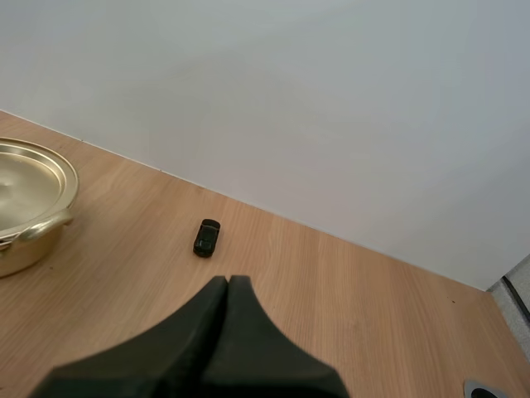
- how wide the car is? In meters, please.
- 0.027 metres or so.
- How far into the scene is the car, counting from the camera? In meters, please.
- The camera is 0.427 metres from the car.
